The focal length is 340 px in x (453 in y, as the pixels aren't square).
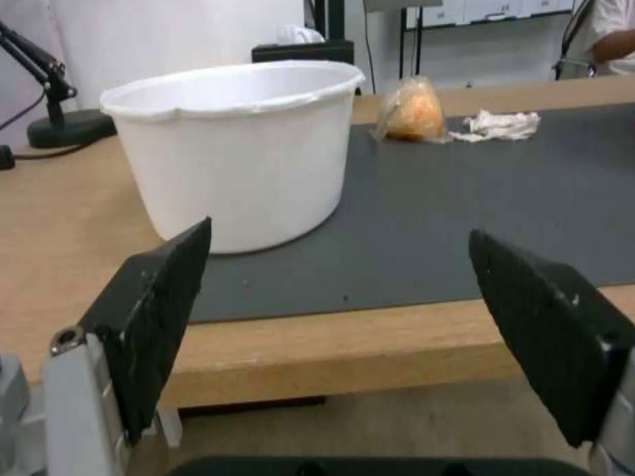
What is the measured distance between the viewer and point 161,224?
27.7cm

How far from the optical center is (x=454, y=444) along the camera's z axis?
3.369 ft

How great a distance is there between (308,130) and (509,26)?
3305mm

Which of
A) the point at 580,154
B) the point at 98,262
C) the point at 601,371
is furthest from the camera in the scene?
the point at 580,154

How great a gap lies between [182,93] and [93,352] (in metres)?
0.348

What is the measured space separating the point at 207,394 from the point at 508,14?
3248 millimetres

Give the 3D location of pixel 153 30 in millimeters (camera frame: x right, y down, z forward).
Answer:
(-361, -343, 725)

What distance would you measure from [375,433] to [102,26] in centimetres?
110.5

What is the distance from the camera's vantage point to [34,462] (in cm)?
6.9

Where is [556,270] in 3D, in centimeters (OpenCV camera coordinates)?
(6.6, 0.7, 9.2)

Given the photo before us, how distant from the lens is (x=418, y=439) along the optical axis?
1.046 m

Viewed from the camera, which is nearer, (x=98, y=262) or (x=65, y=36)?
(x=98, y=262)

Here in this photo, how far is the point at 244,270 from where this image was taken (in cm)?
26.3

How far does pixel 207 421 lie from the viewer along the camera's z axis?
3.700 ft

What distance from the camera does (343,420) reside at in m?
1.104

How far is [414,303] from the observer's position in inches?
8.92

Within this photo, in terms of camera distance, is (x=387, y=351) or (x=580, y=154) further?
(x=580, y=154)

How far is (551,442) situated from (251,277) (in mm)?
1175

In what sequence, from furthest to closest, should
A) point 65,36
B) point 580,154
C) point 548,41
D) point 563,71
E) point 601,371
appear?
point 548,41, point 563,71, point 65,36, point 580,154, point 601,371

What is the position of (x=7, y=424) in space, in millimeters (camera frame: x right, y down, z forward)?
(-63, 29, 66)

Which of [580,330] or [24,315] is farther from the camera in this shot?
[24,315]

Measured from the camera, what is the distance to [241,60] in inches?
29.83

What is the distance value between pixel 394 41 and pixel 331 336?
2949 mm
